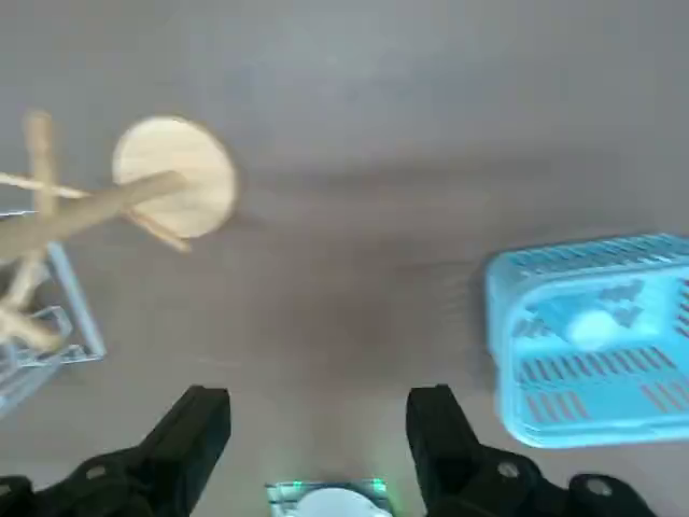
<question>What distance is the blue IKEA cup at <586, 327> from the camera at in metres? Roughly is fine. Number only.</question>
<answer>0.47</answer>
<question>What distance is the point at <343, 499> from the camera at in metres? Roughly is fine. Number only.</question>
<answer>0.69</answer>
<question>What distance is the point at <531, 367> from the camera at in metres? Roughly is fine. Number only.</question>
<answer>0.55</answer>
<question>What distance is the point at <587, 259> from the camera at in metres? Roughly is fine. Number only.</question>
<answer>0.45</answer>
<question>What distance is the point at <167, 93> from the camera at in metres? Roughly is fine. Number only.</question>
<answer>0.48</answer>
